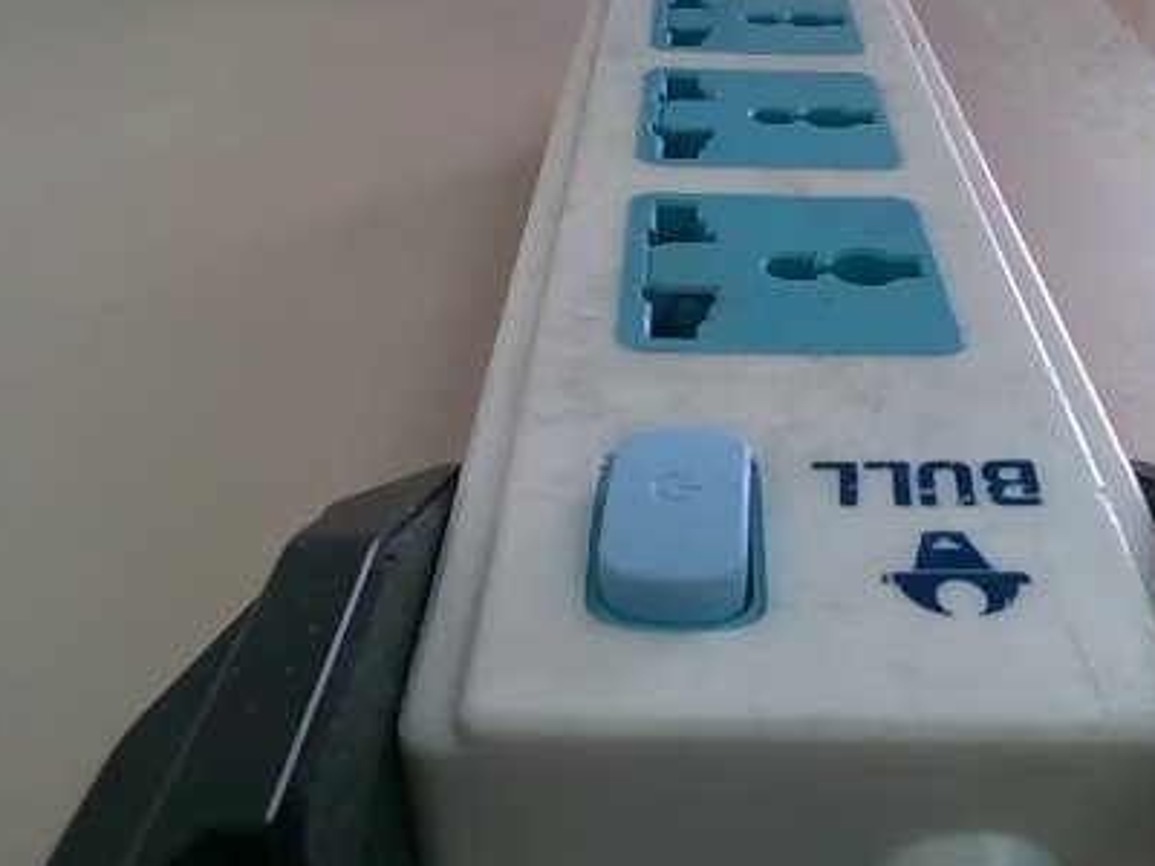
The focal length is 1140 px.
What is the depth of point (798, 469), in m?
0.09
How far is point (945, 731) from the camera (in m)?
0.07
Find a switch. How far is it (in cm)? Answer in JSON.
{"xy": [668, 564], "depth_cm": 7.8}
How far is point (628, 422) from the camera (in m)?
0.10
